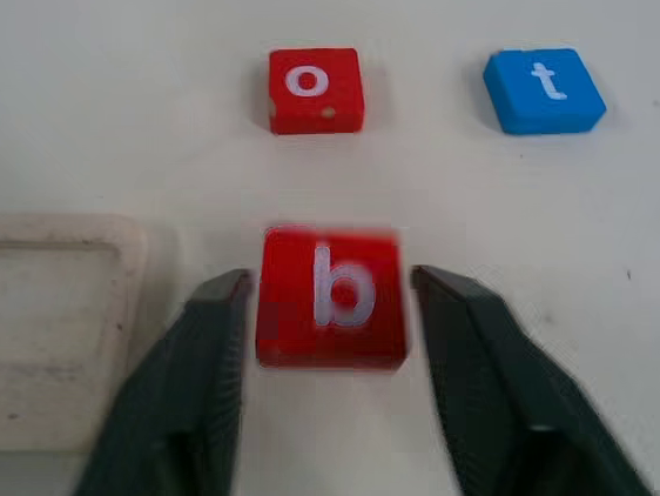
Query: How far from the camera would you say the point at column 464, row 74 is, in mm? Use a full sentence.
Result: The depth of the point at column 464, row 74 is 173 mm.
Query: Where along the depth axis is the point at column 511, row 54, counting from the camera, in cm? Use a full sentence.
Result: Measured from the camera, the point at column 511, row 54 is 16.5 cm away.
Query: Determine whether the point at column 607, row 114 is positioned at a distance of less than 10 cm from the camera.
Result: No.
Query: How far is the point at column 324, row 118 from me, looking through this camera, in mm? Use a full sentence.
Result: In this image, the depth of the point at column 324, row 118 is roughly 152 mm.
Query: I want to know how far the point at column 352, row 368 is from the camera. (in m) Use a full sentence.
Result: The camera is separated from the point at column 352, row 368 by 0.101 m.
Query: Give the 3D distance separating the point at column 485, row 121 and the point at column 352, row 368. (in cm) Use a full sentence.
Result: From the point at column 485, row 121 to the point at column 352, row 368 it is 10.6 cm.
